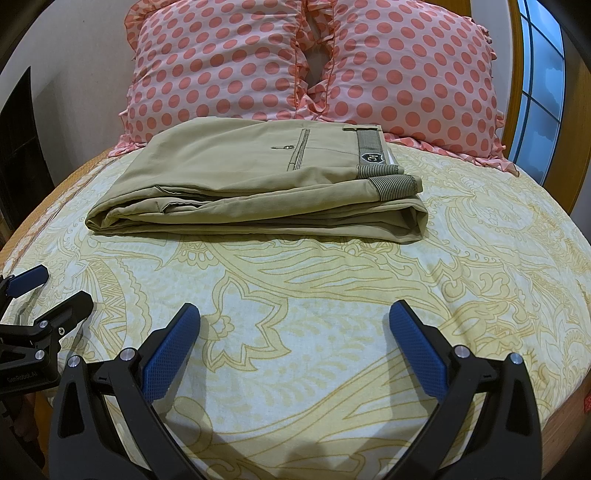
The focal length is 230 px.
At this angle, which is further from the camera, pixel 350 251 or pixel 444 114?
pixel 444 114

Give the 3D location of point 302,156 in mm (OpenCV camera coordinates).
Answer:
(8, -84, 222)

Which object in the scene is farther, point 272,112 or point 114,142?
point 114,142

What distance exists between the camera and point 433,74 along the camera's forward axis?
0.273 metres

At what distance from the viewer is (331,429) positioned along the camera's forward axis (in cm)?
7.2

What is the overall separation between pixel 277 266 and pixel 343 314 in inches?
2.02

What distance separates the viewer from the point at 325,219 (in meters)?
0.165

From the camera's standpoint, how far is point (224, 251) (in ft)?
0.506

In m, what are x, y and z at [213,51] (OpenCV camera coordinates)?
(-0.162, -0.372, 0.316)

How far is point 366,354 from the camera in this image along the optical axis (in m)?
0.098

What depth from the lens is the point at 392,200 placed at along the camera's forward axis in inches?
6.06

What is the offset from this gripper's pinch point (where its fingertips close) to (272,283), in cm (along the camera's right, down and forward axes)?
(-1.4, -1.1, 0.4)

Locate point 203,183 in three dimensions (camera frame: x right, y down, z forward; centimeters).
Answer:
(-6.7, -4.1, 15.6)

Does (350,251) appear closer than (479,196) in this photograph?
Yes

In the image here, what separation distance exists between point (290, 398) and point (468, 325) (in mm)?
106

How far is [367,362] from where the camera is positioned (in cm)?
9.5

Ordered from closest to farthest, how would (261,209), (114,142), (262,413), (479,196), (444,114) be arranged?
(262,413) → (261,209) → (479,196) → (444,114) → (114,142)

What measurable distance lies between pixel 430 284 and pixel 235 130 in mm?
284

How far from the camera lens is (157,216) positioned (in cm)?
15.2

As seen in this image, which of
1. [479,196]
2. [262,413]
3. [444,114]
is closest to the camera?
[262,413]

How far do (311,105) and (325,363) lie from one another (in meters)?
0.440

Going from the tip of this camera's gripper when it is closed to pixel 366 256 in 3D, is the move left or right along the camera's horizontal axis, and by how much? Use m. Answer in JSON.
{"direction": "right", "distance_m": 0.047}

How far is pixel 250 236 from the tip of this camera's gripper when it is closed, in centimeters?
6.3

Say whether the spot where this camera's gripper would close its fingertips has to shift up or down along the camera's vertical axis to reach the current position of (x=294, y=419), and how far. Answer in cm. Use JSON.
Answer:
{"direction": "down", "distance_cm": 4.1}

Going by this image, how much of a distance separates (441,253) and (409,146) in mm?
284

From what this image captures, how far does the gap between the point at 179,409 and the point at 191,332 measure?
0.041 m

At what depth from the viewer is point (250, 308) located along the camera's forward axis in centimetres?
12.1
